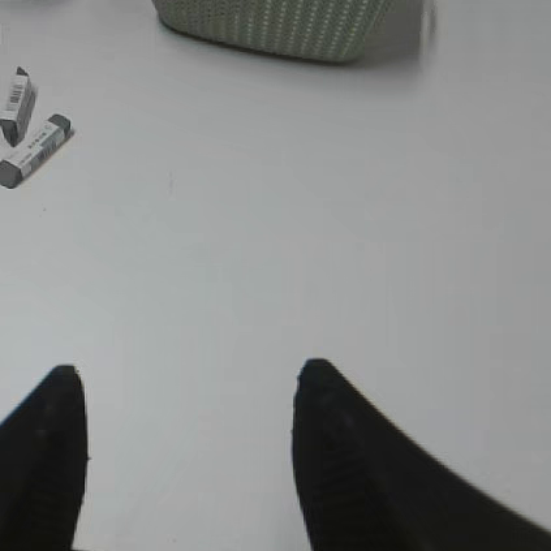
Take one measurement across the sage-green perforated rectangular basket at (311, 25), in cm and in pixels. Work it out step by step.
True size ≈ 15.4 cm
Opposite edges: (169, 27), (378, 27)
Apparent size = 378 - 169 = 209 px
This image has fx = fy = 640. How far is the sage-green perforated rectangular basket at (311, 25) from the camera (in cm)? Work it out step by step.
Distance = focal length * true size / apparent size = 640 * 15.4 / 209 = 47.2 cm
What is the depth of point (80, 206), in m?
0.405
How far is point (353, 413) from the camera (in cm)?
9.7
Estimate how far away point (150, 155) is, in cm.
42.9
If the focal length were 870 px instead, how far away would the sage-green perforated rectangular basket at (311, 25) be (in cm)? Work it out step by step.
Distance = focal length * true size / apparent size = 870 * 15.4 / 209 = 64.1 cm
